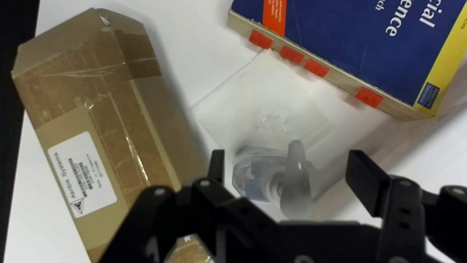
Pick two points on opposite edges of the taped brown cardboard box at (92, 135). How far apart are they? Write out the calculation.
Real span ≈ 13.8 cm
Endpoints: (46, 156), (174, 98)
Span in pixels = √((174 − 46)² + (156 − 98)²) = 141 px
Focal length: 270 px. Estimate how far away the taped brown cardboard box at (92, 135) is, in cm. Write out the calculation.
Depth = focal length × real span / span in pixels = 270 × 13.8 / 141 = 26.4 cm
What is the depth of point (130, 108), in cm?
25.7
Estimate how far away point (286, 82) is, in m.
0.323
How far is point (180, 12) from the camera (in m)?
0.320
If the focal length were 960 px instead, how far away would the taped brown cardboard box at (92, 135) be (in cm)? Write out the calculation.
Depth = focal length × real span / span in pixels = 960 × 13.8 / 141 = 94.0 cm
